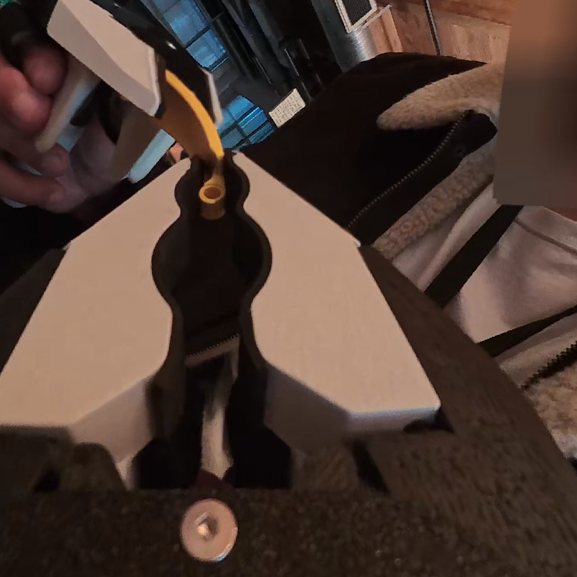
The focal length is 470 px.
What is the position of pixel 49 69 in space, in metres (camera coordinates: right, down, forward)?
(-0.093, -0.085, 0.160)

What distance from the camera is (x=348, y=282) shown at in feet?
0.30

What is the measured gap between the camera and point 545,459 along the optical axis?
71 millimetres

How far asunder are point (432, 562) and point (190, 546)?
0.080 ft

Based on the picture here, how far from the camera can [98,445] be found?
6.2 cm

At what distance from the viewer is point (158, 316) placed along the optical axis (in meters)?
0.08

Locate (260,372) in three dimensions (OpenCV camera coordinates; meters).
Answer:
(-0.005, 0.012, 0.075)

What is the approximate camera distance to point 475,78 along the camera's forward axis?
33.7 centimetres

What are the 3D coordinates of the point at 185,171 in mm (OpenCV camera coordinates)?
(-27, -31, 115)

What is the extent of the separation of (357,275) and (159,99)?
80 mm

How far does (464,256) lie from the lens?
311mm

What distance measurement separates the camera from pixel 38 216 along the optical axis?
0.29 m

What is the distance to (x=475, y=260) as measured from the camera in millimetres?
310

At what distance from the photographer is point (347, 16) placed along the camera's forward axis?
3.75 m
